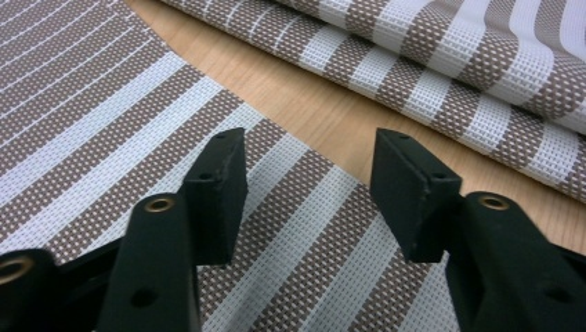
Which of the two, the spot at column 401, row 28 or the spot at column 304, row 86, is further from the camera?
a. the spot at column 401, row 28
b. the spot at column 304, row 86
b
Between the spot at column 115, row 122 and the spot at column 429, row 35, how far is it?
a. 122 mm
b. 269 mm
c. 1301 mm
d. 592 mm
a
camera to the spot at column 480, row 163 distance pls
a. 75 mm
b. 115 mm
b
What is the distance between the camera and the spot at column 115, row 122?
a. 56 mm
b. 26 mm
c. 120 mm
c
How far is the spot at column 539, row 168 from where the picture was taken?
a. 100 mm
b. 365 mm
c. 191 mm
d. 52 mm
a
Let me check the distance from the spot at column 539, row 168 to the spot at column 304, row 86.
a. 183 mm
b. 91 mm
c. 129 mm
b
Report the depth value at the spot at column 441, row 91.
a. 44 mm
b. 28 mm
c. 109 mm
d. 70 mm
c
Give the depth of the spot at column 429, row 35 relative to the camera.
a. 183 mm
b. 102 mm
b
